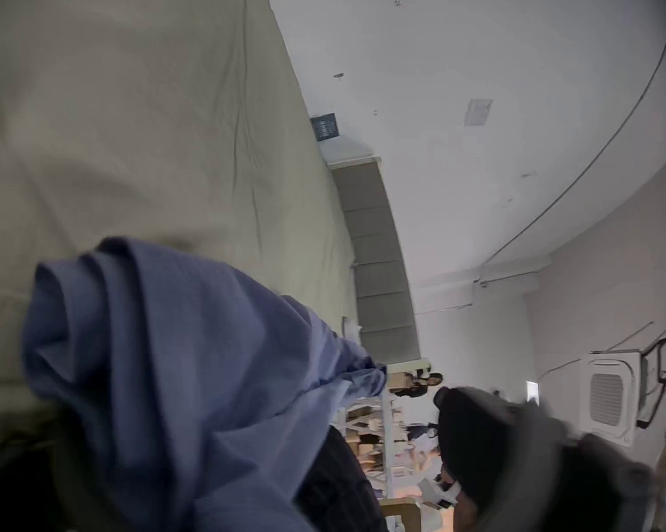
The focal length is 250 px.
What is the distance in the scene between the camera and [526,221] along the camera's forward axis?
2712 mm

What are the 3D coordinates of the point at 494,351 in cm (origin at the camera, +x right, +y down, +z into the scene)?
(394.6, 202.1, 517.0)

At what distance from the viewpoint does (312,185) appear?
2.151ft

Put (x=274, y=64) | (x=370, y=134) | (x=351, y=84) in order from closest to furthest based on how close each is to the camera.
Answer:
(x=274, y=64) < (x=351, y=84) < (x=370, y=134)

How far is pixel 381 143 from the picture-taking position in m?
1.419

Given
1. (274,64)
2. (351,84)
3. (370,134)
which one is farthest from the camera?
(370,134)

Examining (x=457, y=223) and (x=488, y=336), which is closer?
(x=457, y=223)

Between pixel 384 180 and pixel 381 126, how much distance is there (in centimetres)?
53.2

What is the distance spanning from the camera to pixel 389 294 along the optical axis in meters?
1.193

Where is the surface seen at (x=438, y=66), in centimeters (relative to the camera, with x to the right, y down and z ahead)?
(52.7, -94.1, 89.7)

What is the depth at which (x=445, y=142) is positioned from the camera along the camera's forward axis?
1.438m

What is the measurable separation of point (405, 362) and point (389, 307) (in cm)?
27.0

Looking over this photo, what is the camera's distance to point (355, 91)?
103.9cm

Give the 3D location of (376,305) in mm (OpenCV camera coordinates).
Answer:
(207, 184, 1181)

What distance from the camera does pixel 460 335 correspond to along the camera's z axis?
17.711 ft

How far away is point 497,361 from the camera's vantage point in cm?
507.5

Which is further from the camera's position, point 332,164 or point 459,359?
point 459,359

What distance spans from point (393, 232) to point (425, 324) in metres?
4.884

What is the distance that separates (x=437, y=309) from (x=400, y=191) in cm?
431.4

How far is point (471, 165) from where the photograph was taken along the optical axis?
1.665 meters

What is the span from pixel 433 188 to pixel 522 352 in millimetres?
5749

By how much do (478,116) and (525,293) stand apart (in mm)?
6184
